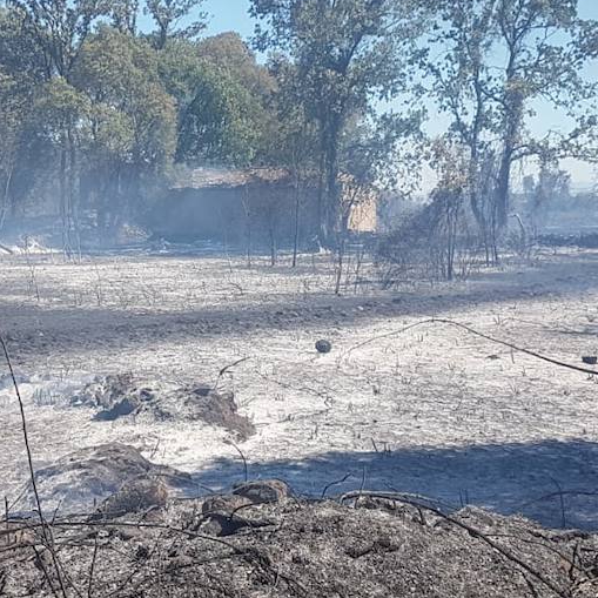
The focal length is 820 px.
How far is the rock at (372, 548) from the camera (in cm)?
355.5
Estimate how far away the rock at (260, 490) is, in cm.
458.2
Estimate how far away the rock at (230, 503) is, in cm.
435.5
